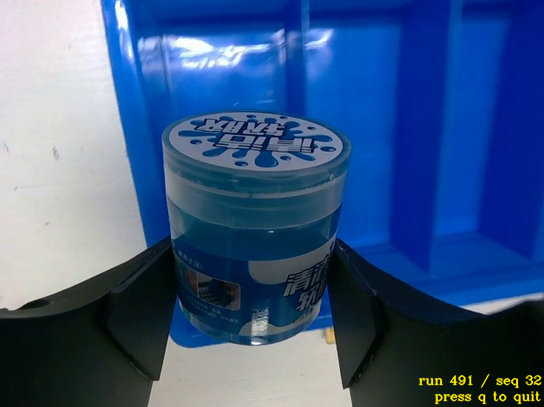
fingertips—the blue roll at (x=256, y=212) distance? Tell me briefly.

About 5.8 cm straight-line.

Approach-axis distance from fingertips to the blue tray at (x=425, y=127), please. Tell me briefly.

Approx. 10.0 cm.

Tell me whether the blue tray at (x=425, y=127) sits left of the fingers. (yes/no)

no

